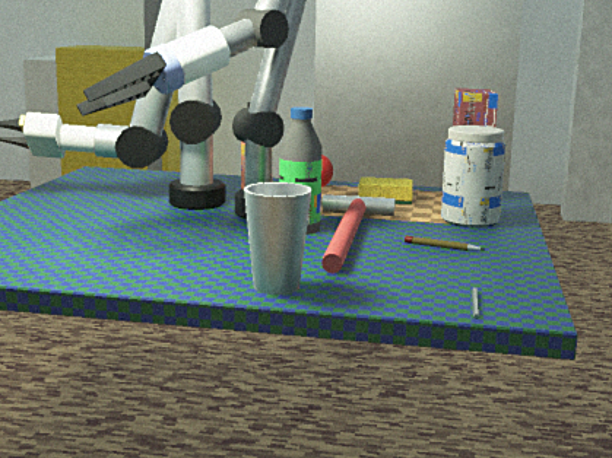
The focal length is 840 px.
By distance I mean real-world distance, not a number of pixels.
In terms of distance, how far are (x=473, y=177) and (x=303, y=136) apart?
10.09 inches

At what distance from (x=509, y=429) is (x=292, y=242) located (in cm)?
122.4

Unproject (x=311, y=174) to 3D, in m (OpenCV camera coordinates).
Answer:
(0.008, -0.075, 1.149)

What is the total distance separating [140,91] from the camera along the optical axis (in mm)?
1098

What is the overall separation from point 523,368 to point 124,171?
1258 mm

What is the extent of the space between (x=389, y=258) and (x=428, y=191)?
41.5 cm

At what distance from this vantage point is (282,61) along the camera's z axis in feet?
3.993

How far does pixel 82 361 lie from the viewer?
2271mm

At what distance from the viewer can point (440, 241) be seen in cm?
111.5

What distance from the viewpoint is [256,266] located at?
0.925 meters

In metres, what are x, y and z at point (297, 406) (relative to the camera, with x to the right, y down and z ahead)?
(-0.021, 0.428, 2.037)

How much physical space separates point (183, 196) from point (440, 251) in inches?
16.40

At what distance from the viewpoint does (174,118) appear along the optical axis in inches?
49.72

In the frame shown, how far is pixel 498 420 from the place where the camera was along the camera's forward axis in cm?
198.1

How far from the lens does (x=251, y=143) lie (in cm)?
122.4

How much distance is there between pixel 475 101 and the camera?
4.412 ft

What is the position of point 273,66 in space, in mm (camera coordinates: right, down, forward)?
(-47, -236, 1214)
